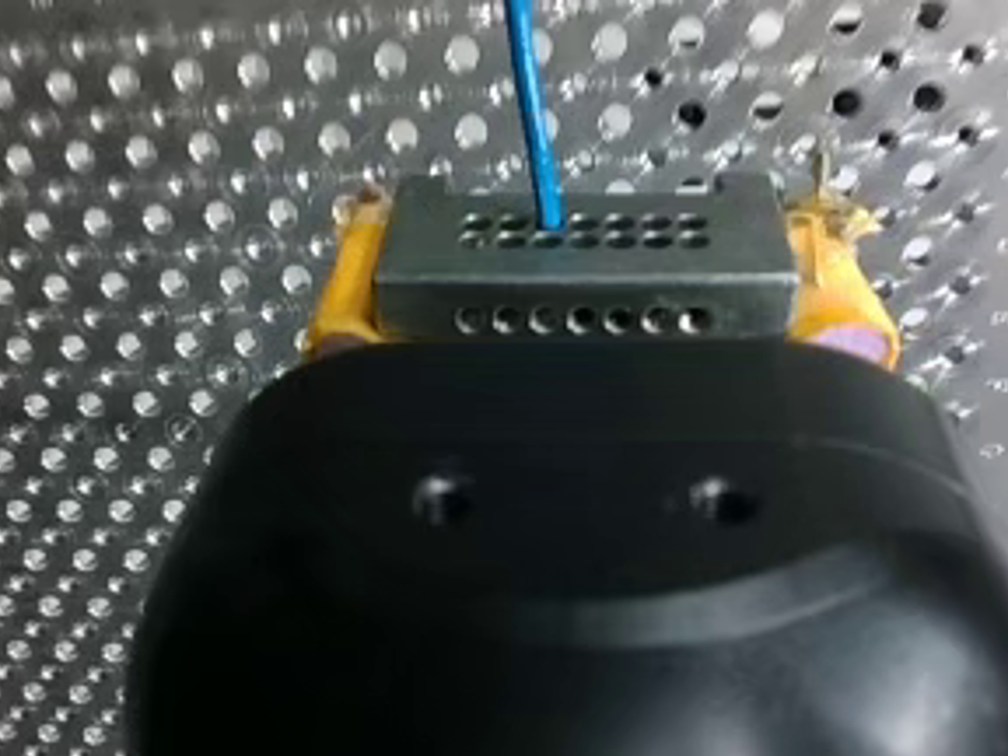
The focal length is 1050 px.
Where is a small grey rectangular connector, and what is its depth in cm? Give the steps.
Pixel: (666, 267)
Edges: (383, 259), (788, 255)
Size in pixels = sqrt((788 - 383)^2 + (259 - 255)^2) = 405 px
Physical size ≈ 4.7 cm
Distance = focal length * physical size / size in pixels = 1050 * 4.7 / 405 = 12.2 cm
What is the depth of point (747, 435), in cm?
8.2
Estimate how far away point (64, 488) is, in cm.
36.8
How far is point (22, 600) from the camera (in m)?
0.393
